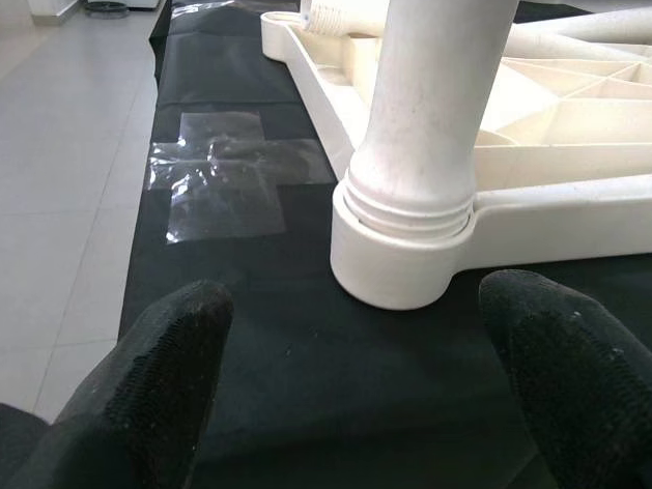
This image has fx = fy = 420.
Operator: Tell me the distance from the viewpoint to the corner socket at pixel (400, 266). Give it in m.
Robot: About 0.176 m
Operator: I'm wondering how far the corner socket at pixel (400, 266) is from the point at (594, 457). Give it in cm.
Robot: About 11.5 cm
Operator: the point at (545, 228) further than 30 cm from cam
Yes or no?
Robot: No
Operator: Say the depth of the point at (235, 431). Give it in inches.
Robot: About 6.0 in
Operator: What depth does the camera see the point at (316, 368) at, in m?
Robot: About 0.170 m
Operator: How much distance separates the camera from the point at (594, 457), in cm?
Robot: About 6.4 cm
